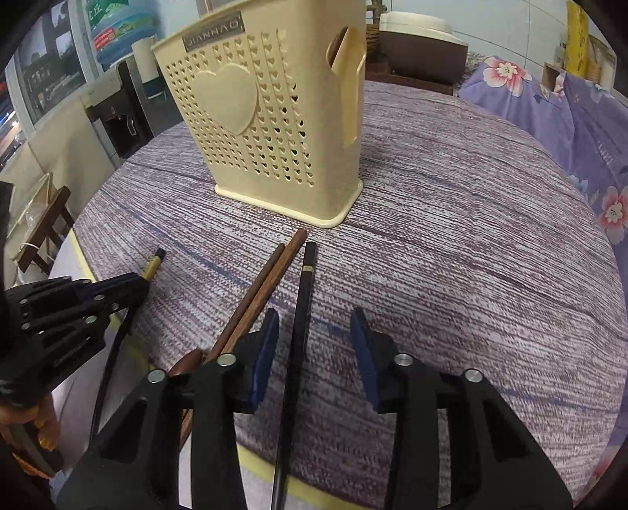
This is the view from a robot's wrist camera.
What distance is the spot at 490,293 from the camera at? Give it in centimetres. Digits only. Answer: 12.5
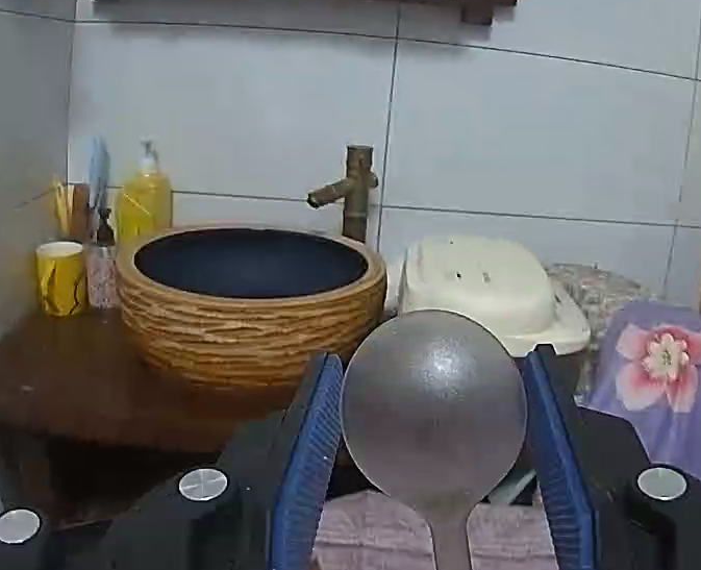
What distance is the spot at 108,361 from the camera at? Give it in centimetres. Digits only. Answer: 85.4
